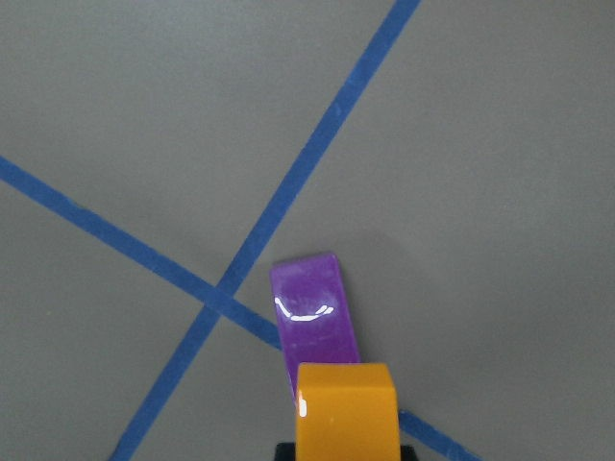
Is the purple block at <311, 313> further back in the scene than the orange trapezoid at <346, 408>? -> Yep.
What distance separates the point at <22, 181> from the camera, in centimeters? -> 21.6 centimeters from the camera.
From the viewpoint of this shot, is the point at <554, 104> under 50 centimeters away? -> Yep.
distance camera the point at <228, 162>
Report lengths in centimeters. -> That's 21.3 centimeters.
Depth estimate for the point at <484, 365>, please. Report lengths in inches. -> Roughly 8.5 inches.
